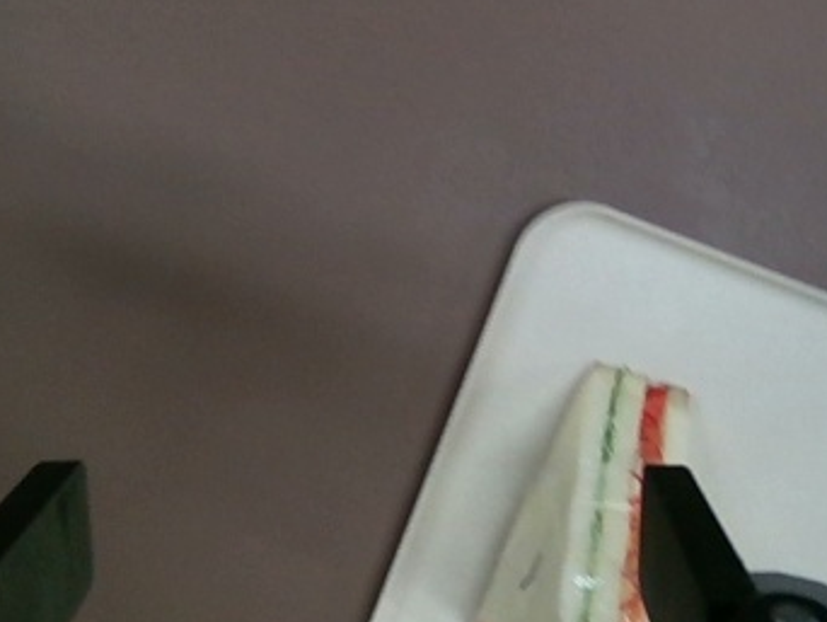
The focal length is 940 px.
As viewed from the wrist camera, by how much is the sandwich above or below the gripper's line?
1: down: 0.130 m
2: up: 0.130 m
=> 1
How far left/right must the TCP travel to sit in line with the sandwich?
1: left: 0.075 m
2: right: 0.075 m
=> 2
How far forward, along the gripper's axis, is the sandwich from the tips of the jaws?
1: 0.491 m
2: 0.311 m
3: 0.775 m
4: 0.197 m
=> 4
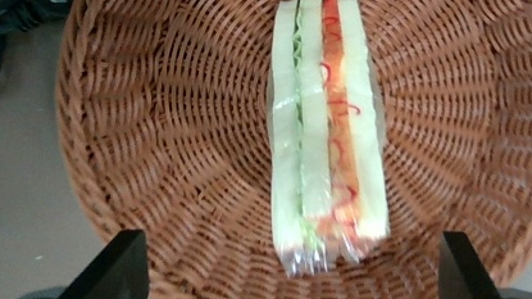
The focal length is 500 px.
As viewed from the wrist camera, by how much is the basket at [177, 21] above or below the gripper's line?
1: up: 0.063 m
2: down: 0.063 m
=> 1
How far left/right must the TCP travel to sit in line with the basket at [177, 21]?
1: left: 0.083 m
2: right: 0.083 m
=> 1
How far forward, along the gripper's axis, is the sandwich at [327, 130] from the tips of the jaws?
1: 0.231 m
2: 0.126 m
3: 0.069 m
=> 3
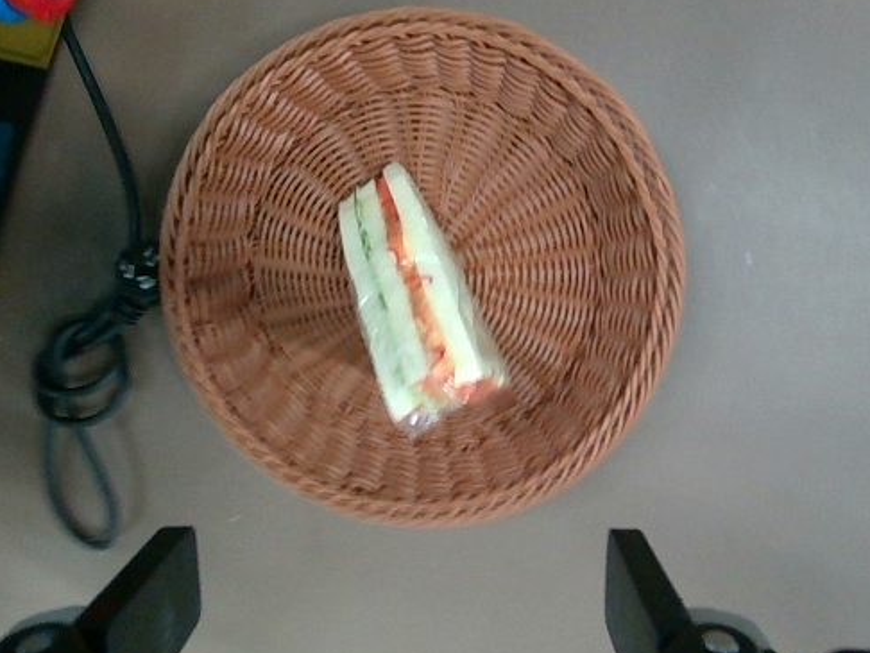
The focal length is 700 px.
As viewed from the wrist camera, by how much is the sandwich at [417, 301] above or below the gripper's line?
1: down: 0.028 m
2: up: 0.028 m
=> 2
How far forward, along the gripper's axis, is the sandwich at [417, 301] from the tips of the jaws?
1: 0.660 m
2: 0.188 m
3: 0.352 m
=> 2
